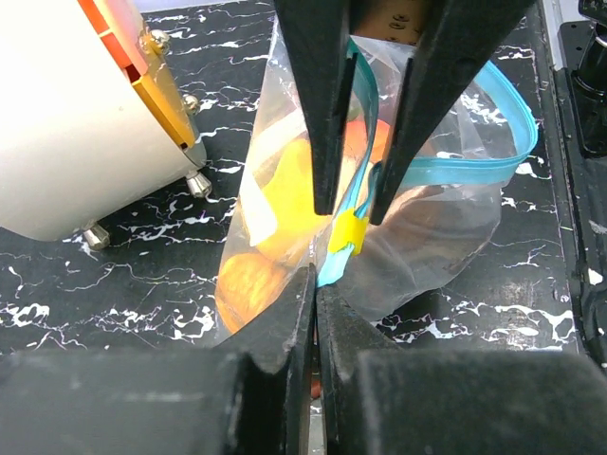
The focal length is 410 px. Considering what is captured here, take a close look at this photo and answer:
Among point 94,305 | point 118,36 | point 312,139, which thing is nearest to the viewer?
point 312,139

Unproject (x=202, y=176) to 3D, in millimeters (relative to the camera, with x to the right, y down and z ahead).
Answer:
(-109, -55, 453)

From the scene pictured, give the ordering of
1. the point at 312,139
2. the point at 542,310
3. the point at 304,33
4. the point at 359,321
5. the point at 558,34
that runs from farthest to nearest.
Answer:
1. the point at 558,34
2. the point at 542,310
3. the point at 312,139
4. the point at 304,33
5. the point at 359,321

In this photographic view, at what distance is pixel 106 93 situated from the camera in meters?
0.307

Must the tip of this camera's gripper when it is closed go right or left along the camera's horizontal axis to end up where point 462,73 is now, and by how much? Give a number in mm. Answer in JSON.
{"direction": "right", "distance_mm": 42}

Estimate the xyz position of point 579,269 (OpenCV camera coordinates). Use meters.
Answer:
(0.234, 0.036, 0.334)

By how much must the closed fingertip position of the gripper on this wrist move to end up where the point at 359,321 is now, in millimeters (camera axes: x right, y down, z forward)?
(9, 2, -52)

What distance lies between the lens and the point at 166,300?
411 millimetres

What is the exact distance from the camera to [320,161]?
0.502 feet

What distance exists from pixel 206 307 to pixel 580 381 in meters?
0.389

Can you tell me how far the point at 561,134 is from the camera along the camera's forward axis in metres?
0.403

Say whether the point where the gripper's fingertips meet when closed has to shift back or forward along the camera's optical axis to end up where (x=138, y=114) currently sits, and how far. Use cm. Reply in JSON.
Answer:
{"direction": "forward", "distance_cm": 17.6}

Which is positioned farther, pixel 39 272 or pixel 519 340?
pixel 39 272

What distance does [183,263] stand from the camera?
430 mm

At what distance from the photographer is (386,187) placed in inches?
6.18

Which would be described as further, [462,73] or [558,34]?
[558,34]

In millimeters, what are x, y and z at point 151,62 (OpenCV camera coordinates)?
(-127, -138, 347)

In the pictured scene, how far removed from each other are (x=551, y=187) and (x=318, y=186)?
31.6 cm

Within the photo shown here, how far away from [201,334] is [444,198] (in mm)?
271

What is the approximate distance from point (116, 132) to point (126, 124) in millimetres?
11

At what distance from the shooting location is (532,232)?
0.358 metres

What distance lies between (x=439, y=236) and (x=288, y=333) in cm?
14.9

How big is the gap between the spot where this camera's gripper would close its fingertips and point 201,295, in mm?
280

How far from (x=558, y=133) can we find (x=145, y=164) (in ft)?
1.322

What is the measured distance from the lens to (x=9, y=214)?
349 millimetres

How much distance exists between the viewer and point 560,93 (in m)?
0.428

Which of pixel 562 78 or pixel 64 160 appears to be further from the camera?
pixel 562 78
